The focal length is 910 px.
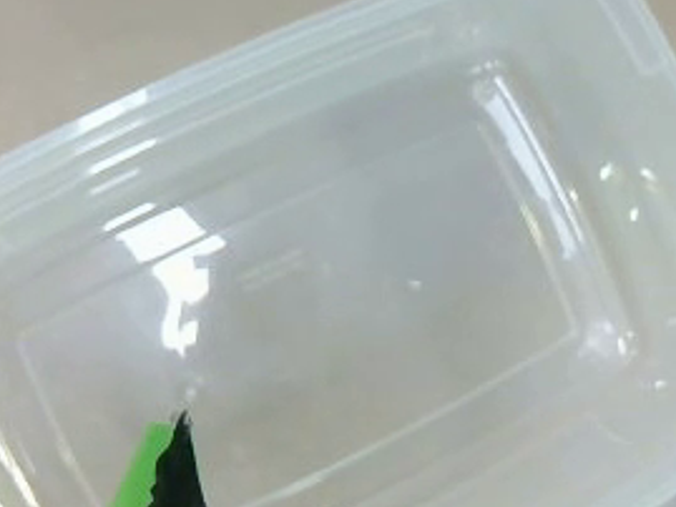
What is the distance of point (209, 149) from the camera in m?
0.396

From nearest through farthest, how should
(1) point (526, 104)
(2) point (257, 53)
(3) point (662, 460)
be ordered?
(2) point (257, 53)
(3) point (662, 460)
(1) point (526, 104)

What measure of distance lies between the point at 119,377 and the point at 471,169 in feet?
0.603

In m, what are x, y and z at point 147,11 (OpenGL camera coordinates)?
(-0.088, 0.109, -0.398)

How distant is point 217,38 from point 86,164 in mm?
109

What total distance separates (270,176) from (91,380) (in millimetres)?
120

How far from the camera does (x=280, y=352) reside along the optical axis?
1.308 ft

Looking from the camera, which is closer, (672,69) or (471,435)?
(672,69)

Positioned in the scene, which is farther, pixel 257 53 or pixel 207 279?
pixel 207 279

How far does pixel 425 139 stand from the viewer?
1.344ft

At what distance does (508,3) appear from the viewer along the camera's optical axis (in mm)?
345

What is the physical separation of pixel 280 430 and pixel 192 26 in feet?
0.607

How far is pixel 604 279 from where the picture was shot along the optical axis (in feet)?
1.365

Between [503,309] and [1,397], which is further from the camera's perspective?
[503,309]

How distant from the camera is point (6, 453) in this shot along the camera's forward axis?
0.382m

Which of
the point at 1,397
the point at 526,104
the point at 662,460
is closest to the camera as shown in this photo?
the point at 662,460

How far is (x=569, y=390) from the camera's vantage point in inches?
16.24

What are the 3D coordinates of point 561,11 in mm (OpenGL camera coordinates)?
(88, 95, -341)

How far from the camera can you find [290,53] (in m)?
0.315

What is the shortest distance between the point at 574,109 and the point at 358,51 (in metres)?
0.111

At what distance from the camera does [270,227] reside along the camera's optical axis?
1.313ft

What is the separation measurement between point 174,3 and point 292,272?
13.3cm

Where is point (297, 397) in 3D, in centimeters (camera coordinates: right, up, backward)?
(-1.8, -6.4, -39.9)
